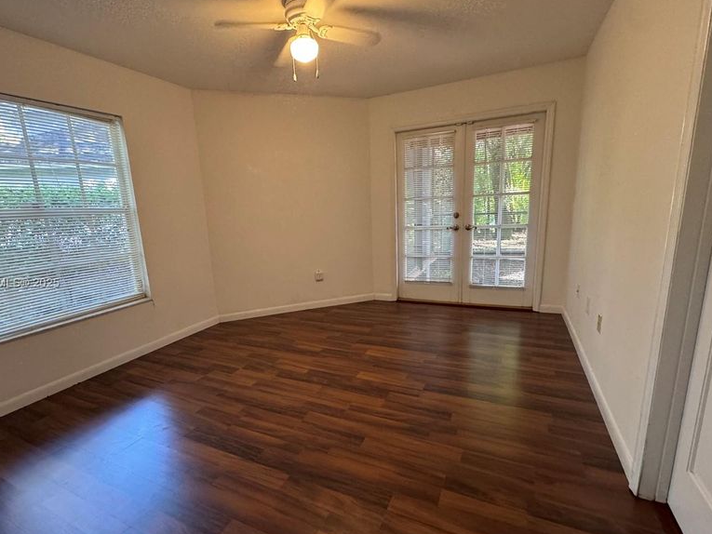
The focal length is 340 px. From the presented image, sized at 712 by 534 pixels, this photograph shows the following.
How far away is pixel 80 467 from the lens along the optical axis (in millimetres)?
1639

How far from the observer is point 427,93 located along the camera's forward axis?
13.3ft

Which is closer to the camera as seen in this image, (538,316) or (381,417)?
(381,417)

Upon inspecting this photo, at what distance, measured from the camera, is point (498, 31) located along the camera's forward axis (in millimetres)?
2783

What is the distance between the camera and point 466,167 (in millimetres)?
4078

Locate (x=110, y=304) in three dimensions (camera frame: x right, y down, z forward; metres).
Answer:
(-2.16, 0.34, 2.80)

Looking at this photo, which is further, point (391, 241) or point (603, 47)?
point (391, 241)

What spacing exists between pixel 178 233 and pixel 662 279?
361cm

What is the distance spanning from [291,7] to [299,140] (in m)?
1.96

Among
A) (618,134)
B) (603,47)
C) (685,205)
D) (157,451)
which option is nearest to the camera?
(685,205)

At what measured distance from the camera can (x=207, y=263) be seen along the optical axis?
12.3 ft

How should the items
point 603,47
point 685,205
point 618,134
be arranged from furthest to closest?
point 603,47 → point 618,134 → point 685,205

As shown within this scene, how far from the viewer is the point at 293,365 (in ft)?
9.14

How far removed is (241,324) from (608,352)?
10.9 feet

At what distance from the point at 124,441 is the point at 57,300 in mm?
1334

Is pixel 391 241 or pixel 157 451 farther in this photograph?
pixel 391 241

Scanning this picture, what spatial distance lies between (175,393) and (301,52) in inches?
96.8

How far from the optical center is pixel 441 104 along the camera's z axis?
4.02 meters

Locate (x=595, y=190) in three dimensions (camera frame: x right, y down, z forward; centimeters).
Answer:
(172, -55, 270)

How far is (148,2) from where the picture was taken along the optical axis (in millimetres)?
2028

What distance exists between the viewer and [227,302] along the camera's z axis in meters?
3.96

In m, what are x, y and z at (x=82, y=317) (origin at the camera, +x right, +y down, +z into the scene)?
(-2.21, 0.41, 2.55)

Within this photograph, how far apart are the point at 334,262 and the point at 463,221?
1.63 metres
